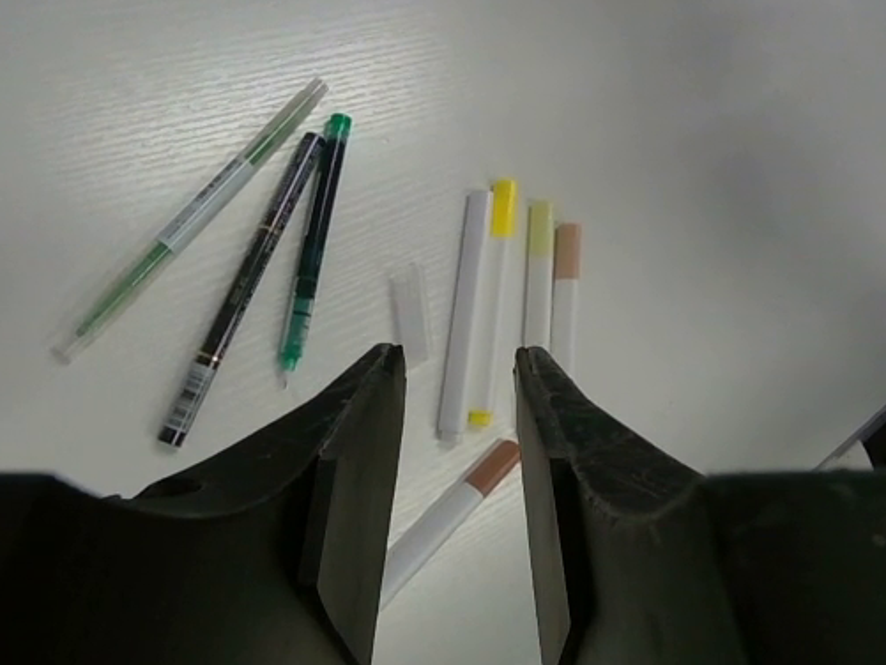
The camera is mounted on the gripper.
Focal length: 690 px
Input: On screen, must the red-tipped white pen at (453, 508) move down or up to reach the short white cap at (411, 312)?
Output: Up
Input: Picture the gripper moving 0.079 m forward the way it points: would its fingertips end up short of the red-tipped white pen at (453, 508)? True or false?
Output: False
Input: Which horizontal side of the robot's hand does the short white cap at (411, 312) occupy in the photo?
Output: Left
